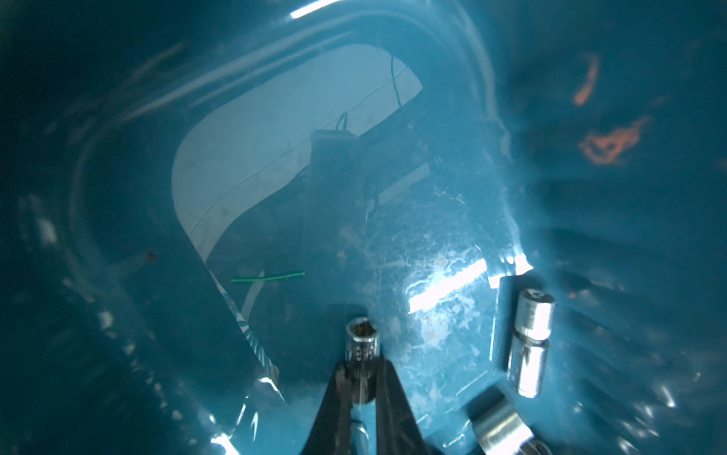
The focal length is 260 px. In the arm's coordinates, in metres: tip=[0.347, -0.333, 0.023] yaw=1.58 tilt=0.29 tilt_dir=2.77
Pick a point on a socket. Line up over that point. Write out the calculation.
Socket: pixel (362, 342)
Where the gripper would land: (363, 371)
Gap right in the image ≈ -0.001 m
Gap up in the image ≈ 0.018 m
Image right, in the arm's axes = (cos(yaw), sin(yaw)) = (cos(1.58), sin(1.58)) = (-0.009, 1.000)
Image up, in the arm's axes = (-sin(yaw), cos(yaw)) = (-1.000, -0.009)
Move = gap right × image right + gap up × image up = -0.001 × (-0.009, 1.000) + 0.018 × (-1.000, -0.009) = (-0.018, -0.001) m
New position = tip + move = (0.347, -0.333) + (-0.018, -0.001) = (0.329, -0.334) m
Length of the move = √((-0.018)² + (-0.001)²) = 0.018 m
Already lined up (within 0.02 m)? 0.018 < 0.02, so yes
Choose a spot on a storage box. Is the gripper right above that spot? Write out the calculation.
Storage box: pixel (432, 220)
Where the gripper would land: (363, 371)
Gap right in the image ≈ 0.024 m
Gap up in the image ≈ 0.053 m
Image right, in the arm's axes = (cos(yaw), sin(yaw)) = (cos(1.58), sin(1.58)) = (-0.009, 1.000)
Image up, in the arm's axes = (-sin(yaw), cos(yaw)) = (-1.000, -0.009)
Move = gap right × image right + gap up × image up = 0.024 × (-0.009, 1.000) + 0.053 × (-1.000, -0.009) = (-0.053, 0.024) m
New position = tip + move = (0.347, -0.333) + (-0.053, 0.024) = (0.294, -0.309) m
Length of the move = √((-0.053)² + 0.024²) = 0.058 m
Lined up (within 0.02 m)? 0.058 ≥ 0.02, so no
